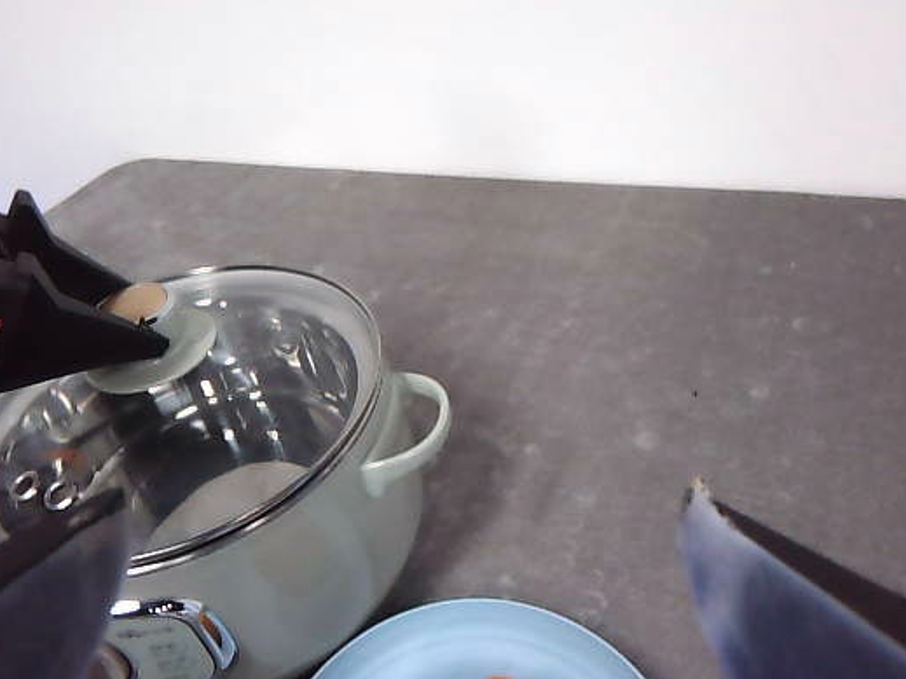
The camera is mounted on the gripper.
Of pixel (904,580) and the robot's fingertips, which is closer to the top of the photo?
The robot's fingertips
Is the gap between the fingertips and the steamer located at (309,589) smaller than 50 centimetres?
Yes
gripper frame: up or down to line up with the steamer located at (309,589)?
Down
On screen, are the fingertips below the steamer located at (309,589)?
No
